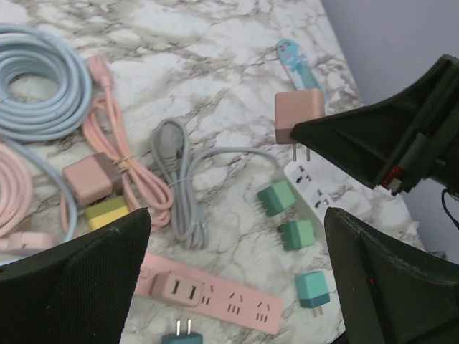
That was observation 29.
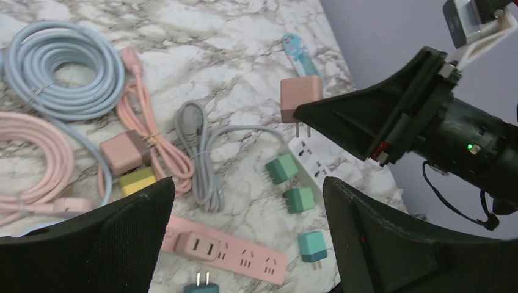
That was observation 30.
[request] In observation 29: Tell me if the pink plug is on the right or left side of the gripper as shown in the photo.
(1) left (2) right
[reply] (1)
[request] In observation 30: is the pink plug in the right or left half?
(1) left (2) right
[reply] (1)
